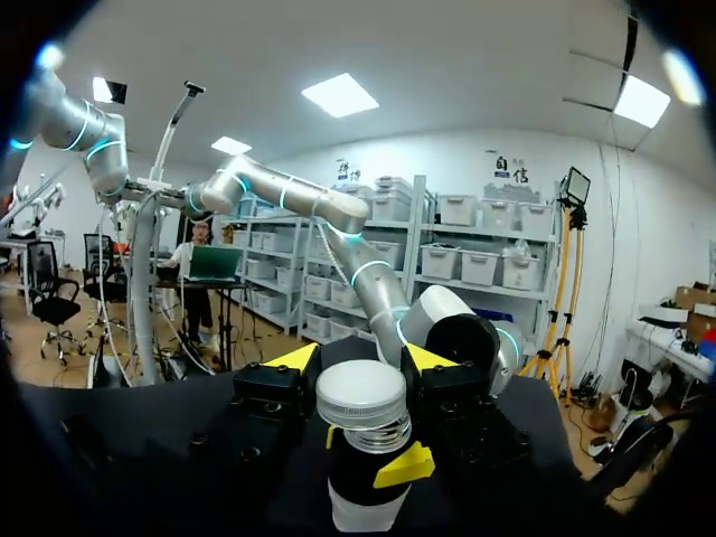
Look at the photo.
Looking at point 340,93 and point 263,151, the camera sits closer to point 340,93.
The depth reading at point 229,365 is 1.31 m.
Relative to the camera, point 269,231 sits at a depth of 3.34 m.
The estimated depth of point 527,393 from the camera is 0.43 m.
